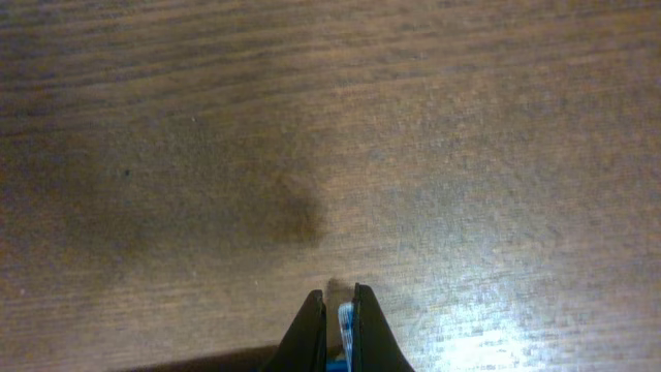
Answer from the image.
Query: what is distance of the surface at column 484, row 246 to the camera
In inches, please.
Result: 4.8
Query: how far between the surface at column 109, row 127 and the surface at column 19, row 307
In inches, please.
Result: 3.0
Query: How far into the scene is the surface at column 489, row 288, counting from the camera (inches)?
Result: 4.9
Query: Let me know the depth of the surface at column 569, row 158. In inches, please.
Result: 4.7
